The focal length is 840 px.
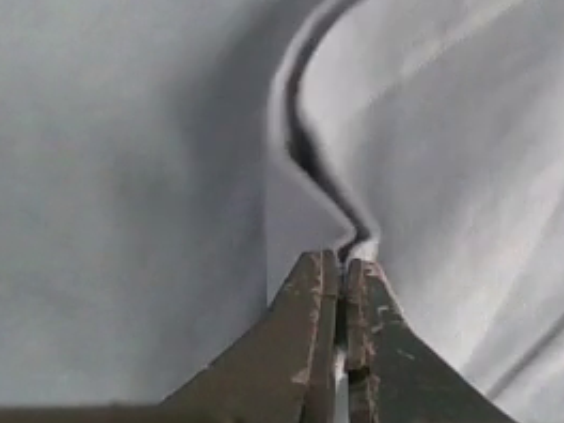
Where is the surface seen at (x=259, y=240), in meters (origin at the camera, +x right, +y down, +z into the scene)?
(-0.005, 0.007, 0.205)

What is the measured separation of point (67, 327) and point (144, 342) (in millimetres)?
18

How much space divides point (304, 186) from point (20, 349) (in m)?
0.079

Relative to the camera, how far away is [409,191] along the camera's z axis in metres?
0.195

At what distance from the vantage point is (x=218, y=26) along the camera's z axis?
19.7 centimetres

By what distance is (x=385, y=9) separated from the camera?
0.567 feet

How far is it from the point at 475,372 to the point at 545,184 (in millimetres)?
56

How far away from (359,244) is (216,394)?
2.79 inches

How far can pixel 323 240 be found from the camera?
158 mm

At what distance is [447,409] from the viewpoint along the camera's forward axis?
8.2cm

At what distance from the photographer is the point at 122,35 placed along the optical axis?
0.622 feet

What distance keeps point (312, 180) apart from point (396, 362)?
0.227 feet

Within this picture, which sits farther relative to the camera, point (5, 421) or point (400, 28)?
point (400, 28)

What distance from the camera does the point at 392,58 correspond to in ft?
0.585

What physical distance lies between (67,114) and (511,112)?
0.102 m

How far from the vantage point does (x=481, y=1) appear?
0.579ft

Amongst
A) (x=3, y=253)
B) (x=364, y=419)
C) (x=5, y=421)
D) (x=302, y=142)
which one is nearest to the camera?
(x=5, y=421)

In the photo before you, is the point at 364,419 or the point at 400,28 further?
the point at 400,28

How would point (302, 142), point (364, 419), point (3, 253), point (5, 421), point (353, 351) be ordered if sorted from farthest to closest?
point (3, 253) → point (302, 142) → point (353, 351) → point (364, 419) → point (5, 421)

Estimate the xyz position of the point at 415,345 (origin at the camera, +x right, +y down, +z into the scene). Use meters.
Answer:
(0.017, 0.016, 0.103)

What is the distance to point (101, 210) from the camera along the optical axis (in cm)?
19.3

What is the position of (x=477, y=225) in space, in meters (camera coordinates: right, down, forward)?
(0.049, 0.003, 0.205)

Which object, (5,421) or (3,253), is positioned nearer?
(5,421)
